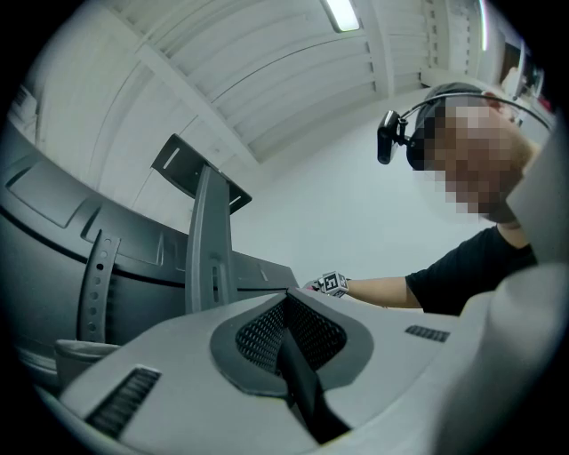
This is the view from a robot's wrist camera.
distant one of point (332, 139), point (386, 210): point (332, 139)
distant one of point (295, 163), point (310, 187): point (295, 163)
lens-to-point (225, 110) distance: 90.3 centimetres
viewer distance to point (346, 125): 101.3 centimetres
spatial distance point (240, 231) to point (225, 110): 109.2 centimetres
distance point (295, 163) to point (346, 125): 62.9 centimetres
